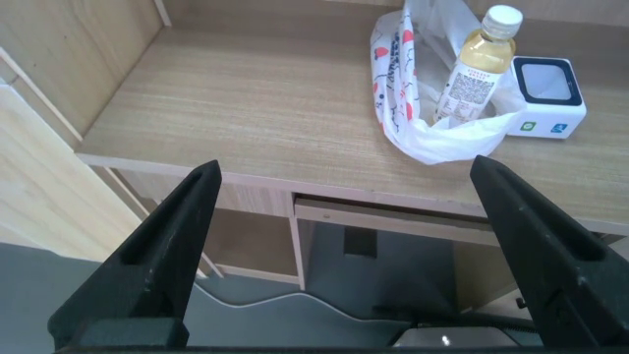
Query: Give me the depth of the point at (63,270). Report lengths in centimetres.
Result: approx. 107.8 centimetres
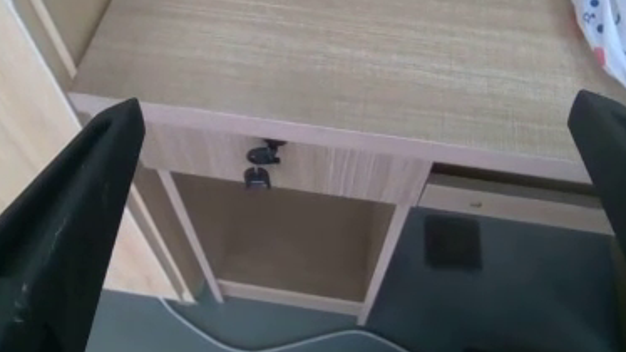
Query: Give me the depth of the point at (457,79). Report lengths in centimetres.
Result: approx. 46.7 centimetres
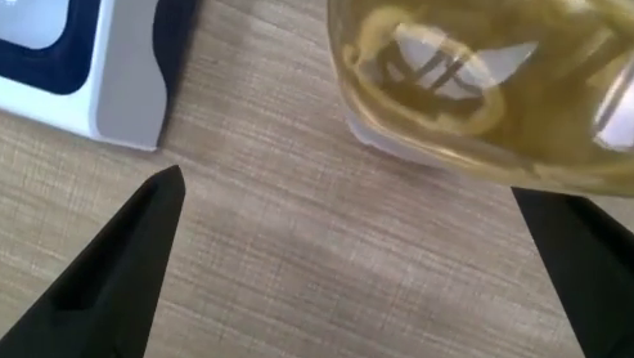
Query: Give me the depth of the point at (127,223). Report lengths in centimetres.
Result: approx. 9.0 centimetres
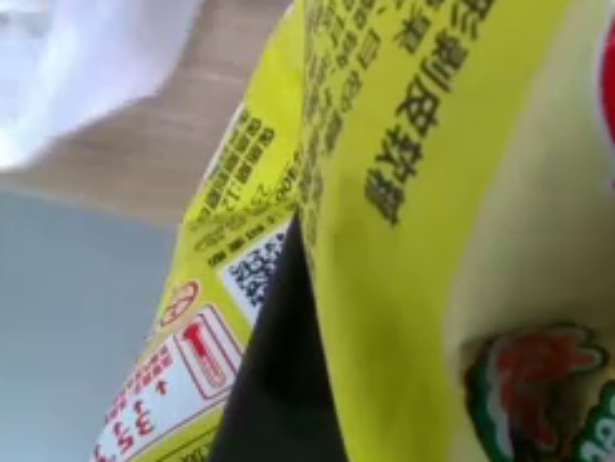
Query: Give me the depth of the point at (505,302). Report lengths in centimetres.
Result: approx. 6.1 centimetres
